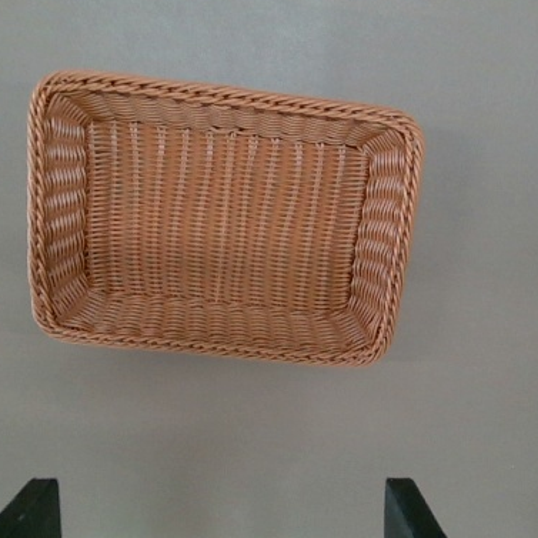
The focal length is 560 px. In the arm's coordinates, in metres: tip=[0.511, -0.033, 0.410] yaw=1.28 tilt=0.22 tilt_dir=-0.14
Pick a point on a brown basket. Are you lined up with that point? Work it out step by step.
Brown basket: pixel (211, 219)
Where the gripper would land: (234, 221)
Gap right in the picture ~ -0.022 m
Gap up in the picture ~ 0.004 m
Picture right, in the arm's axes = (cos(yaw), sin(yaw)) = (cos(1.28), sin(1.28)) = (0.287, 0.958)
Picture up, in the arm's axes = (-sin(yaw), cos(yaw)) = (-0.958, 0.287)
Move = gap right * picture right + gap up * picture up = -0.022 * (0.287, 0.958) + 0.004 * (-0.958, 0.287) = (-0.010, -0.020) m
Target = tip + move = (0.511, -0.033) + (-0.010, -0.020) = (0.501, -0.053) m
Distance to move = sqrt((-0.010)**2 + (-0.020)**2) = 0.022 m
Lined up (within 0.02 m)? 0.022 >= 0.02, so no
